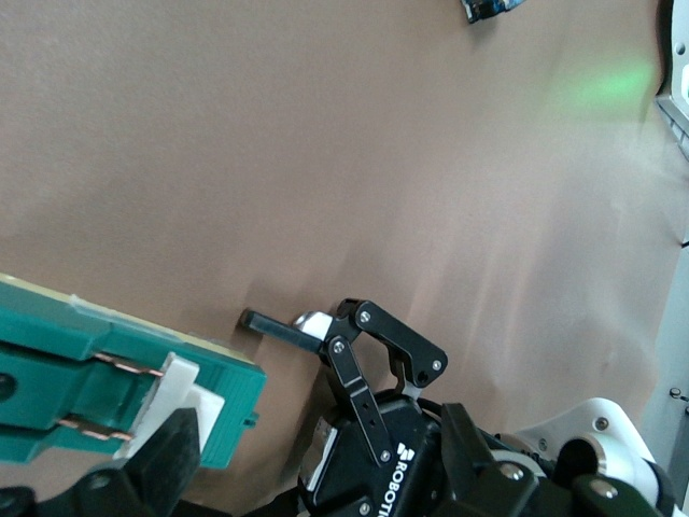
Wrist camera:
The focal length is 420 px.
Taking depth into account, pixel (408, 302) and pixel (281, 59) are 0.156 metres apart.
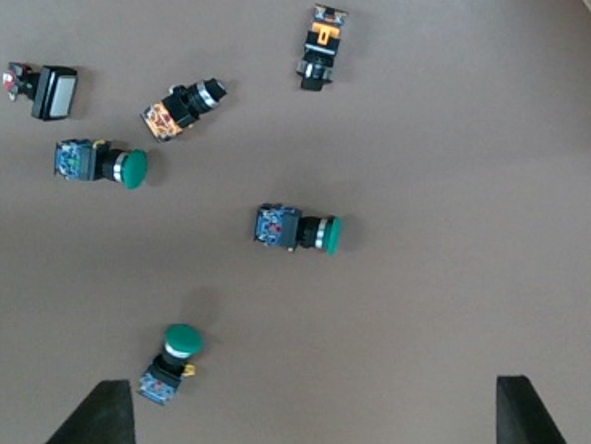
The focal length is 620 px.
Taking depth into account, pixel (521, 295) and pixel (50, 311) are 0.485 metres apart.
